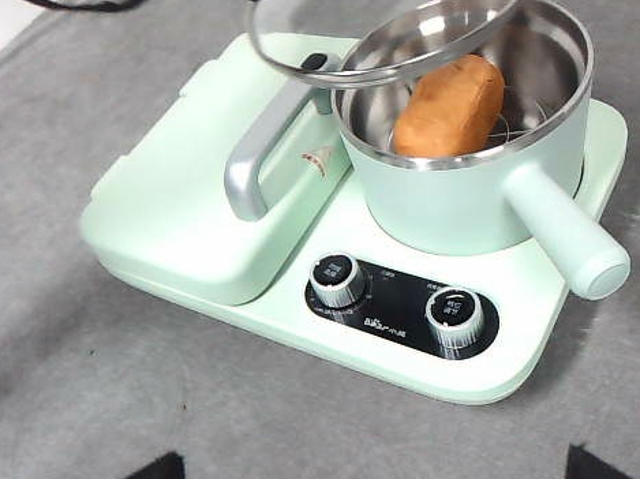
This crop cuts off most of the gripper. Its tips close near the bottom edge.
how should the end effector move to reach the steamer located at (471,161), relative to itself
(in cm) Round it. Just the number. Use signs: + is right and down and forward. -> (5, -3, 24)
